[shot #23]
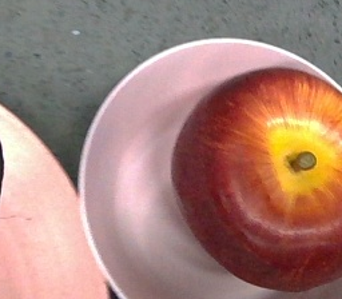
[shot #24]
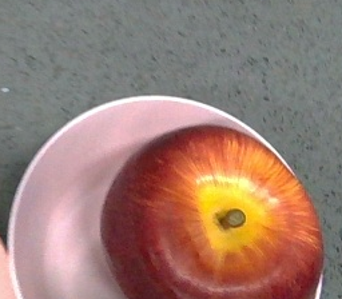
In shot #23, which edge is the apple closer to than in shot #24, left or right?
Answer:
right
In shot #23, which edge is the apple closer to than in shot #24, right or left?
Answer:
right
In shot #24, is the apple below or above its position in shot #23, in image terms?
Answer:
below
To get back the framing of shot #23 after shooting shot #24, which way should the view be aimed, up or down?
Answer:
down
